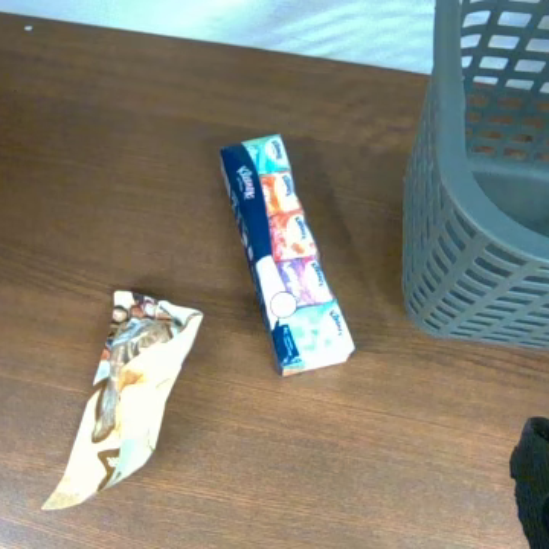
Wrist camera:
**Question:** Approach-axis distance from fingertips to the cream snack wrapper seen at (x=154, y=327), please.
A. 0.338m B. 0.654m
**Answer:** A. 0.338m

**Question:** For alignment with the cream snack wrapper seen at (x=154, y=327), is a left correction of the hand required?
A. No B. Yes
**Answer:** B. Yes

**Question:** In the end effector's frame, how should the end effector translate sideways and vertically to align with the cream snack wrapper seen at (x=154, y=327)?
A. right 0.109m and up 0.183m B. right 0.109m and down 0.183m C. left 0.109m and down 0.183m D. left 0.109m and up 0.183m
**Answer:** C. left 0.109m and down 0.183m

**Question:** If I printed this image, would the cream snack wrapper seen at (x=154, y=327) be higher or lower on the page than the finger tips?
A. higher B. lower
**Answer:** A. higher

